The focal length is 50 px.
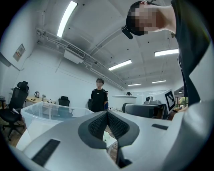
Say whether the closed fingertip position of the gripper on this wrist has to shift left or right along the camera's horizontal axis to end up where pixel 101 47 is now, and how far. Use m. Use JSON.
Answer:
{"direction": "left", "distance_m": 0.241}

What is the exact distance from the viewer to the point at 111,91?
4450 mm

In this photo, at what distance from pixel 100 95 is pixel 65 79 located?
199.8 cm

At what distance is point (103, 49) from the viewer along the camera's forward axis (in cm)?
226.1

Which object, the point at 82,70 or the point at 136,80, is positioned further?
the point at 136,80

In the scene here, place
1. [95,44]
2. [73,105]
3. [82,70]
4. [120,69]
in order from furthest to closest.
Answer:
[120,69] → [82,70] → [73,105] → [95,44]

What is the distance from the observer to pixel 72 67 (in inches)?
90.57

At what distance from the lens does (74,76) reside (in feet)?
7.776

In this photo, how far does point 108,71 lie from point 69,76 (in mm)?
2729

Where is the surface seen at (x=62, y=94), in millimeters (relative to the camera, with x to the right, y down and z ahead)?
(-2019, 423, 1840)

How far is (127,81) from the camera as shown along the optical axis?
18.345 feet

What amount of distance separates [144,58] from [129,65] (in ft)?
3.704

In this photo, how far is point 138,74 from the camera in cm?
416.2

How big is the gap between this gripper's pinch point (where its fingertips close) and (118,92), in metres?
5.365

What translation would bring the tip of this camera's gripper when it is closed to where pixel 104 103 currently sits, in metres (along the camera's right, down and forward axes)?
(-0.094, 0.480, 1.304)

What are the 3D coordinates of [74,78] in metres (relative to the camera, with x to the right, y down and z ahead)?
(-1.690, -0.355, 2.360)

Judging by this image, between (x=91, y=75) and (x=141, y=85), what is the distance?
505.7 centimetres

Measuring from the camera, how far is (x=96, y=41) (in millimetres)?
1624

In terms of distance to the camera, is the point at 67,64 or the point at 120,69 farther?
the point at 120,69

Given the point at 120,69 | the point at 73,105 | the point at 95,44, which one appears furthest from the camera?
the point at 120,69

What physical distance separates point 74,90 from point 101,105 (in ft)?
5.920

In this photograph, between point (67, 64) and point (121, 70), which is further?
point (121, 70)

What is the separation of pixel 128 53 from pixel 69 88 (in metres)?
3.513

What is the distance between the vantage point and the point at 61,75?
1868mm

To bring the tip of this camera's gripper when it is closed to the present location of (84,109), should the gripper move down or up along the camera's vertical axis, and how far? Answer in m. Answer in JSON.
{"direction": "down", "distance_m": 0.300}

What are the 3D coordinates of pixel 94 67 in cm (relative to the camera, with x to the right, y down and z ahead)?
(-80.7, -109.0, 298.9)

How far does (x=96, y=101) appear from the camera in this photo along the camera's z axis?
4.393 ft
